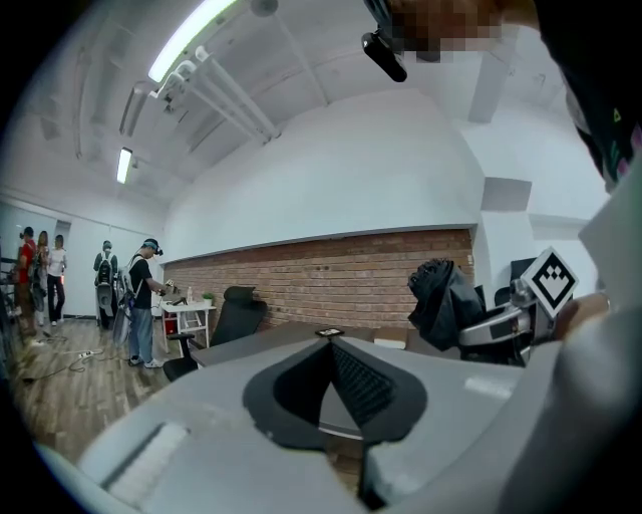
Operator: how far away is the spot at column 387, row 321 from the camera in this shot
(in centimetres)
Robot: 91.2cm
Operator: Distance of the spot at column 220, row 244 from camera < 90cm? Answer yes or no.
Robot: no
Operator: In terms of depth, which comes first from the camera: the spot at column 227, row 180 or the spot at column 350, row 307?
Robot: the spot at column 350, row 307
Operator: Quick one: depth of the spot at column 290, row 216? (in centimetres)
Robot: 116.9cm
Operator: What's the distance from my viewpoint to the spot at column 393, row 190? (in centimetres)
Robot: 88.3cm
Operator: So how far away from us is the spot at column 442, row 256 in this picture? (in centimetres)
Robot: 83.0cm
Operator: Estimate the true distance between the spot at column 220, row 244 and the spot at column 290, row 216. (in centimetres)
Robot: 96.3cm
